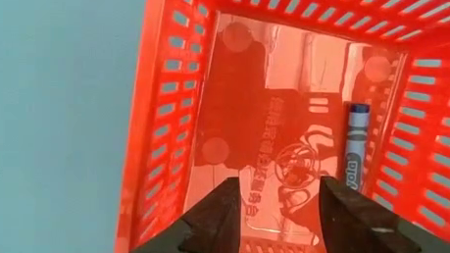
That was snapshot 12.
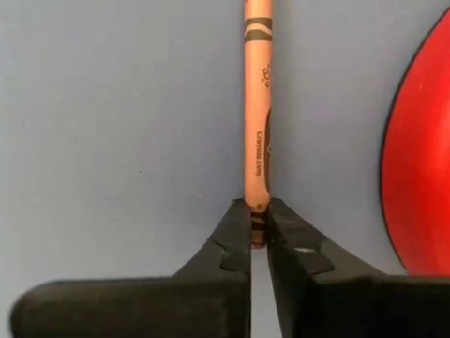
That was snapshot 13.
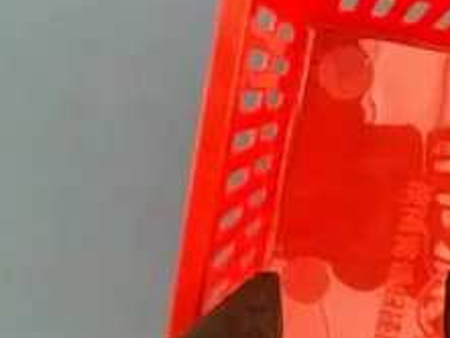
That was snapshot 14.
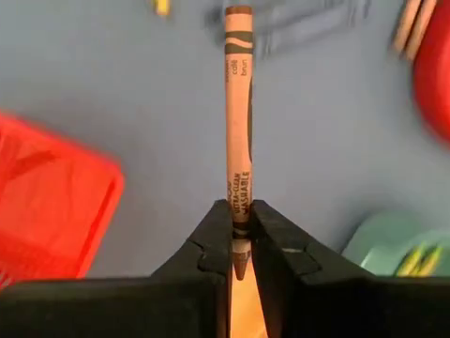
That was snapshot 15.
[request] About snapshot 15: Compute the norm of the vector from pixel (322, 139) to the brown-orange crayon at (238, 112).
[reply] The brown-orange crayon at (238, 112) lies at a distance from pixel (322, 139) of about 0.162 metres.
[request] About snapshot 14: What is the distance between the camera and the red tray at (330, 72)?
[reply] The depth at the red tray at (330, 72) is 0.151 metres.
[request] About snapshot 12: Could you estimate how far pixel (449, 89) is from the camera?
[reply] From where the picture was taken, pixel (449, 89) is about 0.111 metres away.
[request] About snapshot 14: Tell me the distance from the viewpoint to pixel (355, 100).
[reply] The picture puts pixel (355, 100) at a depth of 0.151 metres.
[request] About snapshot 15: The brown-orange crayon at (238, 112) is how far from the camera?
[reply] The distance from the camera to the brown-orange crayon at (238, 112) is 0.093 metres.
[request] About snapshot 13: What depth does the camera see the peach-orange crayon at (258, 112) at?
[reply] The peach-orange crayon at (258, 112) has a depth from the camera of 0.095 metres.
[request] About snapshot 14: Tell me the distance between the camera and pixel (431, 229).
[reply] Looking through the camera, pixel (431, 229) is about 0.153 metres away.
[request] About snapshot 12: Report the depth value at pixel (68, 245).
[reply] Measured from the camera, pixel (68, 245) is 0.156 metres away.
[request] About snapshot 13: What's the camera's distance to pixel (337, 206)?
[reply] The depth at pixel (337, 206) is 0.109 metres.
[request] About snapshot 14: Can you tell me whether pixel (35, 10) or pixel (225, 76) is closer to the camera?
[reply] Between pixel (35, 10) and pixel (225, 76), the one that comes first in depth is pixel (225, 76).
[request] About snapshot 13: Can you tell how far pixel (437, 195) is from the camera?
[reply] The z-distance from the camera to pixel (437, 195) is 0.091 metres.
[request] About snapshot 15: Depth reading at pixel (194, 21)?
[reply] Relative to the camera, pixel (194, 21) sits at a depth of 0.208 metres.
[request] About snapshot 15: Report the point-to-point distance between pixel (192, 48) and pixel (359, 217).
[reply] A straight line from pixel (192, 48) to pixel (359, 217) would be 0.189 metres long.
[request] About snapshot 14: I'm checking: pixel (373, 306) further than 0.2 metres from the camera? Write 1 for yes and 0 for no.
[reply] 0
